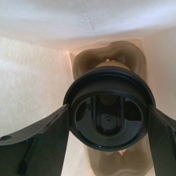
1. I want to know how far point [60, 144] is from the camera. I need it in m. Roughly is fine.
approximately 0.12 metres
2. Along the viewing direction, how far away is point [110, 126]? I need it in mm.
approximately 139 millimetres
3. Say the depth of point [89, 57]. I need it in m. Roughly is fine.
approximately 0.24 metres
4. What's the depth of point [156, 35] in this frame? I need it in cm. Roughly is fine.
approximately 23 centimetres
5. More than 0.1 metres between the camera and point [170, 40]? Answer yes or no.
yes
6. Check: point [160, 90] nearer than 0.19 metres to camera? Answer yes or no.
no
